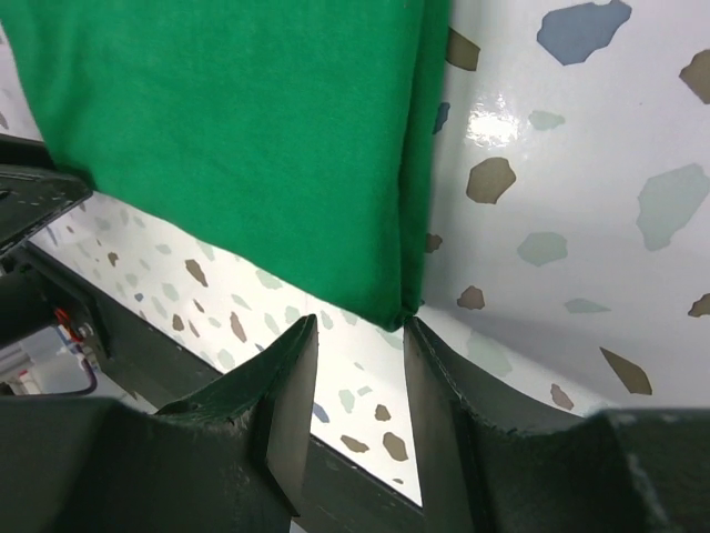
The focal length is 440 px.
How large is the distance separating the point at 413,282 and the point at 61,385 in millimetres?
659

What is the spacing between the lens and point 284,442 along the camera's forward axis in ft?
0.289

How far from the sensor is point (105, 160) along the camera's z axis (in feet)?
0.707

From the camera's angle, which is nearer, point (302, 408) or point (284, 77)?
point (302, 408)

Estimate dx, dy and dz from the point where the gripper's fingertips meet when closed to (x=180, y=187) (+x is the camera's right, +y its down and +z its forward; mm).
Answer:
(-78, -55, 39)

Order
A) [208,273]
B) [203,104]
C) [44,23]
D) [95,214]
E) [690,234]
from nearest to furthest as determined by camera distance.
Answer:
[690,234]
[203,104]
[44,23]
[208,273]
[95,214]

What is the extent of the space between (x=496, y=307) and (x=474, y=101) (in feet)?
0.213

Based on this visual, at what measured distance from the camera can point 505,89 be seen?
11.3 centimetres

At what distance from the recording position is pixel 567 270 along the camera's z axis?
0.410 feet

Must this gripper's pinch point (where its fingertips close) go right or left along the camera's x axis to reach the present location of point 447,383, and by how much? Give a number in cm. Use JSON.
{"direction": "right", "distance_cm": 1.8}

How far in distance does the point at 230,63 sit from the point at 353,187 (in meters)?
0.060

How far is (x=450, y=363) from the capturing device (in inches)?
3.89

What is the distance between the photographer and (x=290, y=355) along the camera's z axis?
0.104 m

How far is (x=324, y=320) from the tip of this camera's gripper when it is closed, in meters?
0.056

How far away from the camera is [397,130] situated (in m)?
0.118

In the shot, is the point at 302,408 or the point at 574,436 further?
the point at 302,408

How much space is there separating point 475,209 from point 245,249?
3.70 inches

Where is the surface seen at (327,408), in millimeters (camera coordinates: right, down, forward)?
(-20, 73, 236)

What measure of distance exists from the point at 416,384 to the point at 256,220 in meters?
0.091

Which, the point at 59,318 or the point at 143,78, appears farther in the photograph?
the point at 59,318

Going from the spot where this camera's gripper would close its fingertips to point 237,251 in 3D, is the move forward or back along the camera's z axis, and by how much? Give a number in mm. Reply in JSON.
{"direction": "forward", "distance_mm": 33}

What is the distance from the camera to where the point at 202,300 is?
0.265 meters

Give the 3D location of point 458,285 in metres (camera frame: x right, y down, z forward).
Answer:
(0.032, 0.004, 0.150)

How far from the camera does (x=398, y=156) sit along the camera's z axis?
12.3 cm

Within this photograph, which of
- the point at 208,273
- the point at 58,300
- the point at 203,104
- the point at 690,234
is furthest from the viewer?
the point at 58,300

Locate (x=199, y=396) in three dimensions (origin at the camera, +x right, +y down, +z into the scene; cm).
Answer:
(-3.1, 2.3, 8.0)

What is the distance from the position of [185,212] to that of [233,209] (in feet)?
0.116
